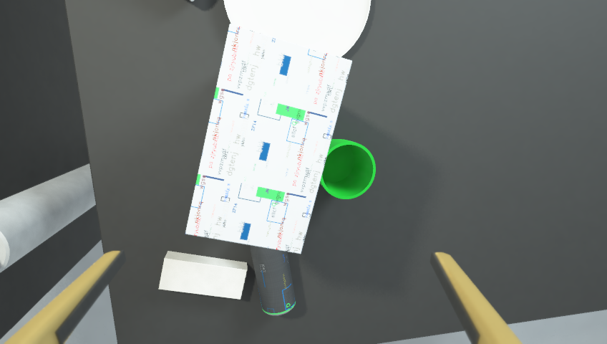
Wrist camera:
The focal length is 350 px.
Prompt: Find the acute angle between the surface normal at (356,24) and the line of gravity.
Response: about 25°

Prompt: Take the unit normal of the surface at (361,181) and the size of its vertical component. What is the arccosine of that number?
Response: about 89°

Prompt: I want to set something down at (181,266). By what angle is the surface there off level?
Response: about 0°

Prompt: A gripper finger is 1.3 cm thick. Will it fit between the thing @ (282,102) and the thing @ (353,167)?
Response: yes

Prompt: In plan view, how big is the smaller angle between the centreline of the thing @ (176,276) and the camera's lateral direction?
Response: about 14°

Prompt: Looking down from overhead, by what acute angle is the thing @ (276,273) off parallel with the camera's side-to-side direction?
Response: about 81°

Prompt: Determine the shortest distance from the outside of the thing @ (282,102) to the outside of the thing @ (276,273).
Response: about 5.4 cm

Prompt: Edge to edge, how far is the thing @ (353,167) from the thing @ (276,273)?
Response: about 7.3 cm

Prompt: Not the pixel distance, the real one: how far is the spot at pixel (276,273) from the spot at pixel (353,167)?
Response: about 19.6 cm

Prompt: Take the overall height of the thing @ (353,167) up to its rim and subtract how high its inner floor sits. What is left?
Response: about 7.2 cm

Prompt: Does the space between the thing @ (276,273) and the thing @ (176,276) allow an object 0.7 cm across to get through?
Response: yes

